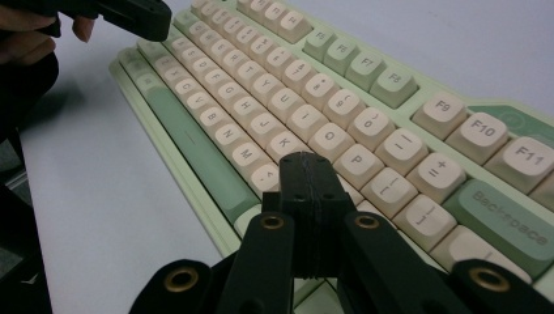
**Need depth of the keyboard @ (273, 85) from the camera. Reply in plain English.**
Its depth is about 17.2 centimeters.

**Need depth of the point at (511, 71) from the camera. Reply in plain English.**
Its depth is about 18.0 centimeters.

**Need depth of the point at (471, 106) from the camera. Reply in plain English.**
Its depth is about 13.7 centimeters.

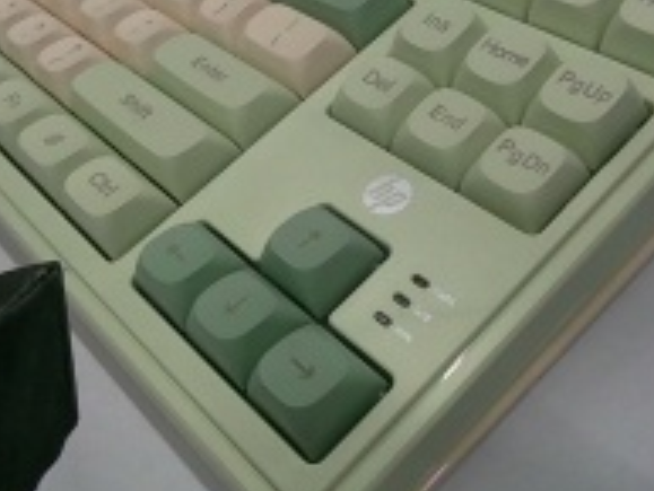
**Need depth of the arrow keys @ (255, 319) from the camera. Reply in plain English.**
Its depth is about 12.9 centimeters.

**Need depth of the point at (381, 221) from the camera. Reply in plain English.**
Its depth is about 14.3 centimeters.

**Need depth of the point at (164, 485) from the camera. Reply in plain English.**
Its depth is about 14.5 centimeters.

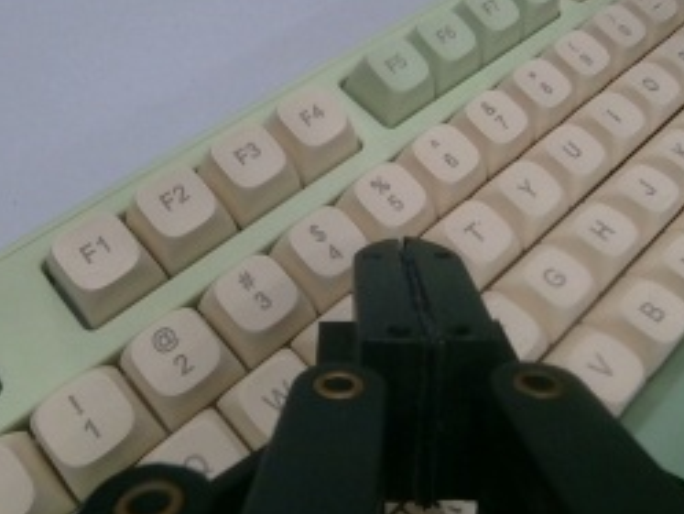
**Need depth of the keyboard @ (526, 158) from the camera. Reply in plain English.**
Its depth is about 15.0 centimeters.

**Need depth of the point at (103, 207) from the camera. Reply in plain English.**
Its depth is about 13.2 centimeters.

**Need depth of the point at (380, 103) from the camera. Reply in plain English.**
Its depth is about 15.1 centimeters.

